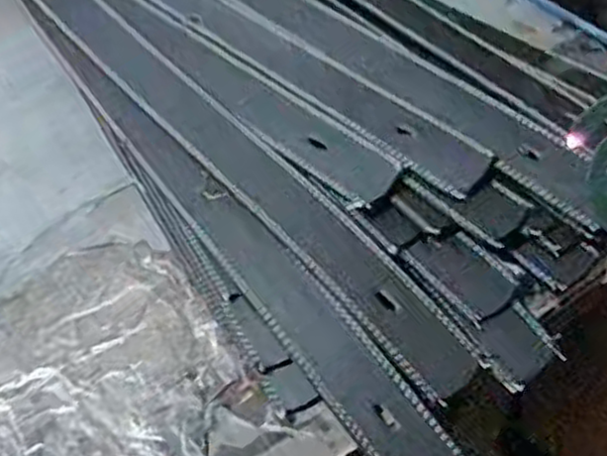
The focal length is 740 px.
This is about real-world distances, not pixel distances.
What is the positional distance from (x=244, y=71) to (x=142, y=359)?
17.8cm

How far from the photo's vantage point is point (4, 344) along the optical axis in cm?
38.5

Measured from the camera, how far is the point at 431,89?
15.71 inches

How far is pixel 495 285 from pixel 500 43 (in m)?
0.173

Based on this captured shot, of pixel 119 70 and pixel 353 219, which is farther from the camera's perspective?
pixel 119 70

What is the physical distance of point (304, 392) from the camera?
0.329 m

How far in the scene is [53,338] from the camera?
382 mm

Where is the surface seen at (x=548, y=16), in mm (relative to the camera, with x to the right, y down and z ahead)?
(162, -141, 478)

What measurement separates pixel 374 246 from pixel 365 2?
0.192 meters

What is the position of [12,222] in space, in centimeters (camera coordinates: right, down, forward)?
(-16.4, -0.3, 44.1)

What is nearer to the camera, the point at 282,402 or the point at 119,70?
the point at 282,402

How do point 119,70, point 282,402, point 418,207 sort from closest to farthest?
point 282,402
point 418,207
point 119,70

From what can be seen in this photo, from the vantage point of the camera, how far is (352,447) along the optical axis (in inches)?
12.46

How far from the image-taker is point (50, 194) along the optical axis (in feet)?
1.472

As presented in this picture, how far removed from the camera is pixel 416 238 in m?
0.365

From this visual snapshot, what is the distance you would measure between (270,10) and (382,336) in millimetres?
246

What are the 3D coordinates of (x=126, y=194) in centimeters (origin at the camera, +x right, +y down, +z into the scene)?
(-10.1, -1.9, 43.7)

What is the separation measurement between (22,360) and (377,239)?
18.2 centimetres

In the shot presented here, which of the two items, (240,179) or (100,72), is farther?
(100,72)

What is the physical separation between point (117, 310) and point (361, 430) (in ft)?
0.477

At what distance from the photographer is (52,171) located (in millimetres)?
461

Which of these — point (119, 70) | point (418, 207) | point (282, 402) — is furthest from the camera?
point (119, 70)

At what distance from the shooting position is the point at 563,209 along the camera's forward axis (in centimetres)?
34.5
